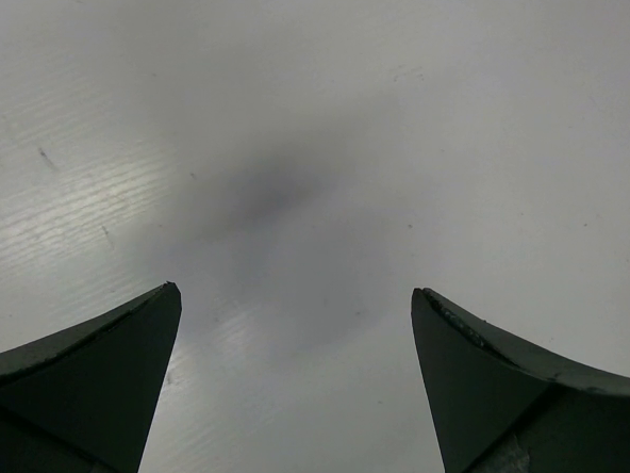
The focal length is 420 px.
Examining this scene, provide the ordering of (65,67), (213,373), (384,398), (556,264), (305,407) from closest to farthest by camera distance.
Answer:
(65,67) < (213,373) < (305,407) < (384,398) < (556,264)

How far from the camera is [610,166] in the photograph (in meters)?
0.382

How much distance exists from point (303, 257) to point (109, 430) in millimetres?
207

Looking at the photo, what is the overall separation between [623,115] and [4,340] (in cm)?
51.7

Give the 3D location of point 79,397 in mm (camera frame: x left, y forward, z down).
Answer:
(49, 84, 33)

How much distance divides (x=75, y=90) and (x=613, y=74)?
1.417 ft

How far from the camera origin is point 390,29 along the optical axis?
303 mm

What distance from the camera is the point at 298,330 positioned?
0.302 meters

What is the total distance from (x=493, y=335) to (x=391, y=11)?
27.4 centimetres

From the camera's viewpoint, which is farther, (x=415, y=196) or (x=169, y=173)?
(x=415, y=196)

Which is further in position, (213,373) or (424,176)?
(424,176)

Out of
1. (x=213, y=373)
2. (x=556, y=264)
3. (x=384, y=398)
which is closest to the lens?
(x=213, y=373)

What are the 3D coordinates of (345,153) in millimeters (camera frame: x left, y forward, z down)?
(-22, 301, -59)

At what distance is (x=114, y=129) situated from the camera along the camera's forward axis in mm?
253

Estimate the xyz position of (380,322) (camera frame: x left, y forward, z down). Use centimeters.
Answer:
(-5.1, 32.2, 6.6)

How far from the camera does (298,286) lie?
0.299 m

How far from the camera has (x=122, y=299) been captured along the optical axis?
263mm

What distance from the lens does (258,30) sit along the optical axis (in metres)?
0.274

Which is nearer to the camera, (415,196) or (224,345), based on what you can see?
(224,345)

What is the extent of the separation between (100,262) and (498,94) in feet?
1.051

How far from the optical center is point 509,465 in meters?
0.079

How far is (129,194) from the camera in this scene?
0.258 metres

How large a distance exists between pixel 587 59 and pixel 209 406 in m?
0.420
